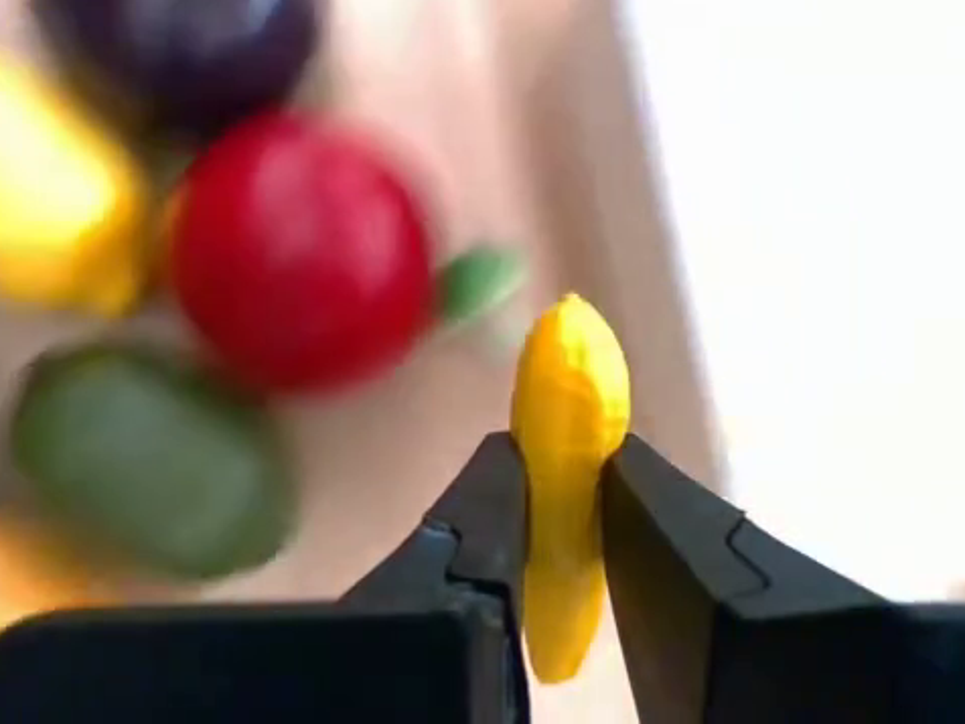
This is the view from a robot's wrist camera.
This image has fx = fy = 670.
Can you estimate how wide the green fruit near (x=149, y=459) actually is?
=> 4.5 centimeters.
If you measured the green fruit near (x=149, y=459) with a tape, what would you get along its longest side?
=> 6.9 centimeters.
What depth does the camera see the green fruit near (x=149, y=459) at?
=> 15.2 centimeters.
